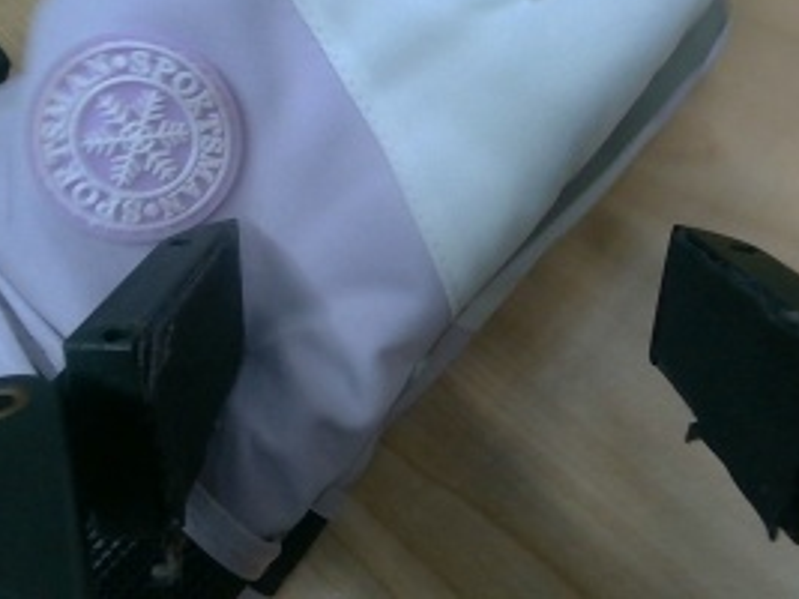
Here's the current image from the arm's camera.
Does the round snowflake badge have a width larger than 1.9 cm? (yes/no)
Yes

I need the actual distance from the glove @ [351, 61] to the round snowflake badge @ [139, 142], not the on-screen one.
3.8 cm

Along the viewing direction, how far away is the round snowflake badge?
10.9 cm

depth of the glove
11.2 cm

